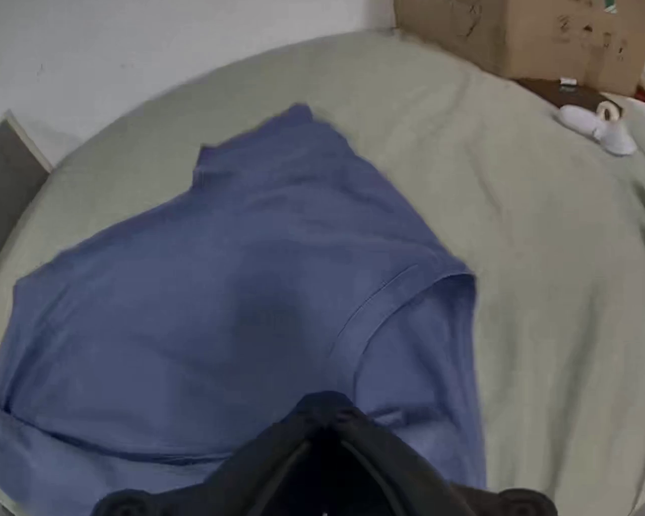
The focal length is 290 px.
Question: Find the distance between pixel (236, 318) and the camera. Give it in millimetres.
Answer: 206

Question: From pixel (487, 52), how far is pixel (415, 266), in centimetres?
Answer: 53.9

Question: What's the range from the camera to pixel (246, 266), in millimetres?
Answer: 236

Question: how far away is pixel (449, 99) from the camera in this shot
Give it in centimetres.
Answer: 35.9

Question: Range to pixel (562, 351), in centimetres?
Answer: 14.5

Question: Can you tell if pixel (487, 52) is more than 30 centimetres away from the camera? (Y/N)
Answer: Y

